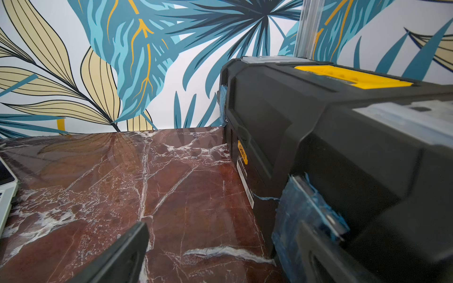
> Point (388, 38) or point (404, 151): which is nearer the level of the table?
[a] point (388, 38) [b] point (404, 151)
b
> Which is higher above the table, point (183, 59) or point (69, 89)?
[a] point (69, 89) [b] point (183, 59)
b
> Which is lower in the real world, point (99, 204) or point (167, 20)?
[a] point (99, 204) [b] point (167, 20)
a
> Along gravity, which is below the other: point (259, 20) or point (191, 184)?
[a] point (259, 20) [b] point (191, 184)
b
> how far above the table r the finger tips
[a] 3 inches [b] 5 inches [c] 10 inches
b
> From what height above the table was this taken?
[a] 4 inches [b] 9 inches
b
